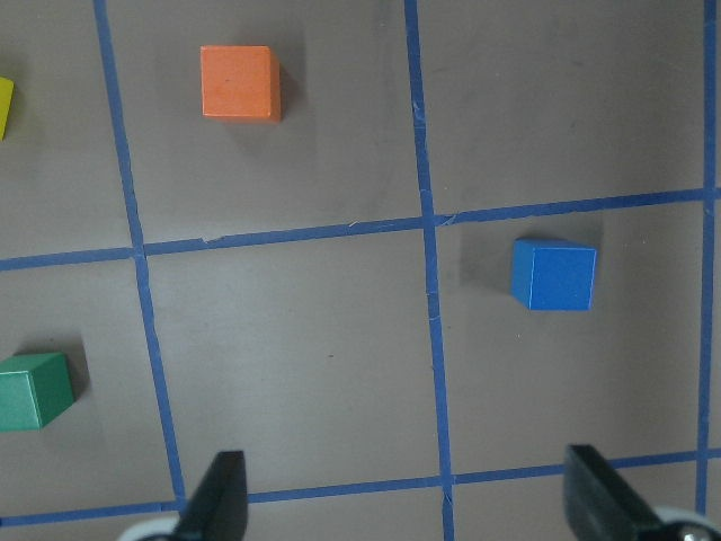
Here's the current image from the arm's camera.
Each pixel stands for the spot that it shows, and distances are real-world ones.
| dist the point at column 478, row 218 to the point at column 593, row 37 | 167 millimetres. |
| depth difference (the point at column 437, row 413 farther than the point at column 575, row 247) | 77 millimetres. |
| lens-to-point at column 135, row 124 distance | 424 millimetres. |
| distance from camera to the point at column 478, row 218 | 440 millimetres. |
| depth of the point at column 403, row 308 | 453 millimetres. |
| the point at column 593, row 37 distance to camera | 414 millimetres. |
